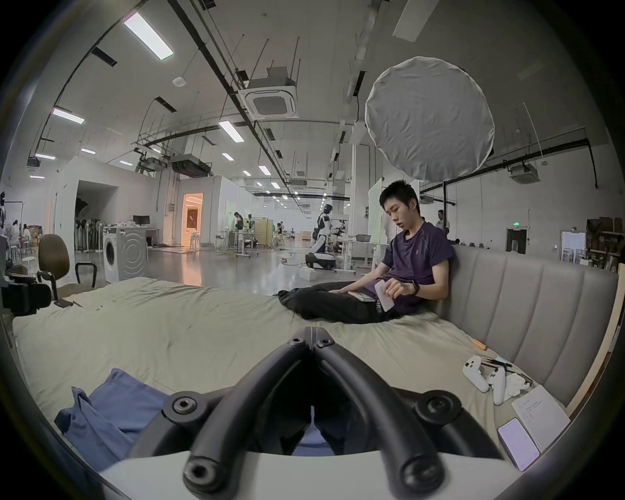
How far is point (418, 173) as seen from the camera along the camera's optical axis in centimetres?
106.3

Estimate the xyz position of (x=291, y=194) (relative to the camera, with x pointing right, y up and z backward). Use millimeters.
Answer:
(-749, 2023, -6436)

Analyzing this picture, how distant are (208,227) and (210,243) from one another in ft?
1.977

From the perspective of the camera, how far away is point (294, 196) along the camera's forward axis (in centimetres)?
644.6

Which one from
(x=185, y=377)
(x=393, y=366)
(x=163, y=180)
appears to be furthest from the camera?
(x=163, y=180)

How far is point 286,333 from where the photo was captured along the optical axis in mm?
635

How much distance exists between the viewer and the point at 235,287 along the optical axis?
2.658m

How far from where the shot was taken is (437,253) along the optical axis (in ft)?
2.365

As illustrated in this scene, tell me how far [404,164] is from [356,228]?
4.282m

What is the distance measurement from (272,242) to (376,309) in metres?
5.922

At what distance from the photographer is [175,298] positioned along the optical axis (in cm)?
78.1

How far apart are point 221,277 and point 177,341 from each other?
2964mm

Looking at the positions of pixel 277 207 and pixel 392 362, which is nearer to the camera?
pixel 392 362

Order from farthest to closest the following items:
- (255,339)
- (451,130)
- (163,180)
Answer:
(163,180) → (451,130) → (255,339)

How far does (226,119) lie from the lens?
3376 mm

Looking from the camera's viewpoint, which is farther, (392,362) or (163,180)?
(163,180)

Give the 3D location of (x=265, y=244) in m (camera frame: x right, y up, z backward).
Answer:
(-1.649, 0.213, -6.369)

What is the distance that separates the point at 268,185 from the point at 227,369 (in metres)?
7.038

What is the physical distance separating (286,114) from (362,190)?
10.259 ft

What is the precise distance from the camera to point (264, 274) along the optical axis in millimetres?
3608

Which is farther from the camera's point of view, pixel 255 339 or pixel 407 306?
pixel 407 306

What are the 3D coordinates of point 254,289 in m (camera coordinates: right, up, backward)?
(-0.898, -0.596, -2.706)

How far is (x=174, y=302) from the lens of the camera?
72.7cm
